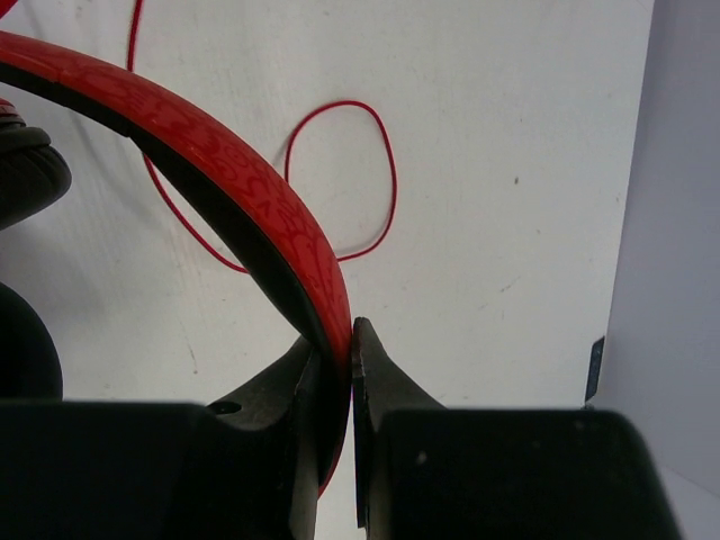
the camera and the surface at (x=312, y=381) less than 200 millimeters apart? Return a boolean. true
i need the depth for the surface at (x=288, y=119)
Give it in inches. 11.0 inches
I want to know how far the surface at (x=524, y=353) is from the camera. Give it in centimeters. 52.5 centimeters
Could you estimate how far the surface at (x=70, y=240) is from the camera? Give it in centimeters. 23.2 centimeters
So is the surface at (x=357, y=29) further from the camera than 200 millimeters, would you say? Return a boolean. true
